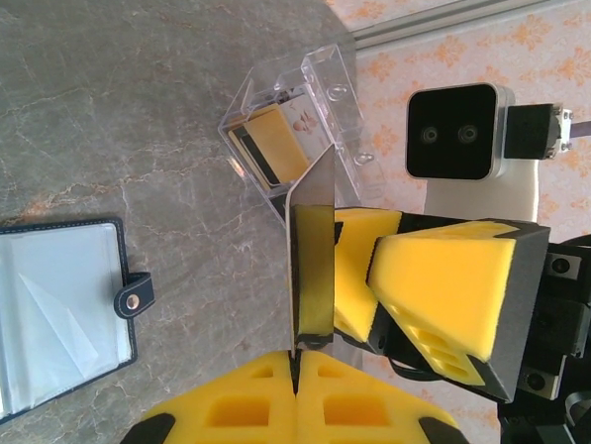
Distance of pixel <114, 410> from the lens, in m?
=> Its depth is about 0.26 m.
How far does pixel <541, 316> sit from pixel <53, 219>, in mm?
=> It comes to 256 mm.
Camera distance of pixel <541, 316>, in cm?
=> Pixel <541, 316> sits about 14 cm away.
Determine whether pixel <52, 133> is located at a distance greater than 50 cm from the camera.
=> no
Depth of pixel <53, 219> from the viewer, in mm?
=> Roughly 232 mm from the viewpoint.
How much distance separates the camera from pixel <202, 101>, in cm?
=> Approximately 35 cm.
